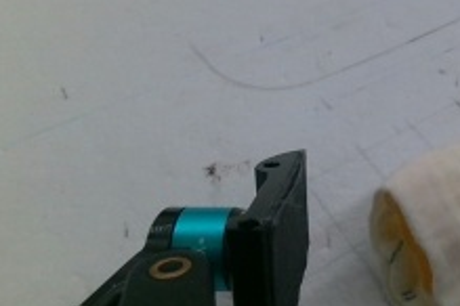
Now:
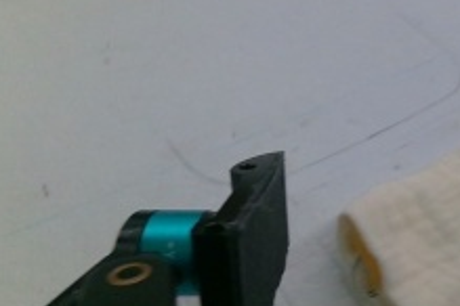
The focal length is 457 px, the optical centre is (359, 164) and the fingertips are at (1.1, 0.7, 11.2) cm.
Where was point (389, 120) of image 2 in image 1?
[432, 24]
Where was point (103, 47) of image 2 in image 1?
out of view
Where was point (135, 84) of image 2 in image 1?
out of view
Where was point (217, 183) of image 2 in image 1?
[245, 87]
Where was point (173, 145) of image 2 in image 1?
[197, 49]
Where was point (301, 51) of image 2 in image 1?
out of view
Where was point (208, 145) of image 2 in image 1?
[235, 49]
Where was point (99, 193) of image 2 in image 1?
[121, 97]
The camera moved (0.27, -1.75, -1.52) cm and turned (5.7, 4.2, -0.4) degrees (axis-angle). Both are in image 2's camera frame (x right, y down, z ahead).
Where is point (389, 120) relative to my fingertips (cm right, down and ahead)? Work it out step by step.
In image 1: (432, 24)
Lens distortion: small
Without the rotation = (432, 24) rotated by (-5.7, -4.2, 0.4) degrees = (397, 74)
Parallax in y = 74 - 120 = -46 px
Pixels from centre = 74 - 164 = -90 px
Depth = (focal length * move down - pixels from centre * move ahead) / parallax = (457 * (-1.75) - (-90) * (-1.52)) / (-46) = (-799.75 - 136.8) / (-46) = -936.55 / (-46) = 20.4 cm
Right of the camera = (x - centre x) * depth / focal length = (389 - 359) * 20.4 / 457 = 1.3 cm
Down from the camera = (y - centre y) * depth / focal length = (120 - 164) * 20.4 / 457 = -2.0 cm
Offset = (right, down, depth) - fingertips = (1.3, -2.0, 20.4) - (1.1, 0.7, 11.2) = (0.2, -2.7, 9.2) cm
Would the fingertips close on that exact spot? no
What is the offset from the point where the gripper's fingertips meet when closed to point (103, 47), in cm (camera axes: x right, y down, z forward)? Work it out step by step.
In image 1: out of view, so can't triangulate
Depth: about 20.2 cm
Right of the camera = (x - centre x) * depth / focal length = (103 - 359) * 20.2 / 457 = -11.3 cm
Down from the camera = (y - centre y) * depth / focal length = (47 - 164) * 20.2 / 457 = -5.2 cm
Offset = (right, down, depth) - fingertips = (-11.3, -5.2, 20.2) - (1.1, 0.7, 11.2) = (-12.4, -5.9, 9.0) cm
Would the fingertips close on that exact spot? no
